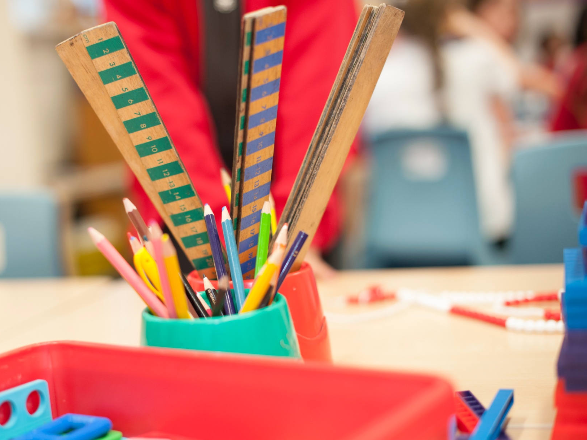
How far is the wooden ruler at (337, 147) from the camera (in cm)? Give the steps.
Opposite edges: (397, 8), (293, 270)
Real size across the line of sight: about 18.5 cm
Size in pixels = sqrt((397 - 293)^2 + (270 - 8)^2) = 282 px
Focal length: about 1570 px
Depth = focal length * real size / size in pixels = 1570 * 18.5 / 282 = 103.0 cm
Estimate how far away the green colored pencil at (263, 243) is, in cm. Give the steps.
Opposite edges: (265, 200), (256, 276)
Real size across the line of sight: about 5.0 cm
Size in pixels = sqrt((265 - 256)^2 + (276 - 200)^2) = 77 px
Depth = focal length * real size / size in pixels = 1570 * 5.0 / 77 = 101.9 cm
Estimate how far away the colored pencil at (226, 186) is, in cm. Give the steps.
Opposite edges: (224, 168), (230, 205)
Real size across the line of sight: about 2.7 cm
Size in pixels = sqrt((230 - 224)^2 + (205 - 168)^2) = 37 px
Depth = focal length * real size / size in pixels = 1570 * 2.7 / 37 = 114.6 cm
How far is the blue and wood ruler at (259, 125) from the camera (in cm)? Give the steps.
Opposite edges: (269, 6), (243, 279)
Real size across the line of sight: about 17.8 cm
Size in pixels = sqrt((269 - 243)^2 + (279 - 6)^2) = 274 px
Depth = focal length * real size / size in pixels = 1570 * 17.8 / 274 = 102.0 cm
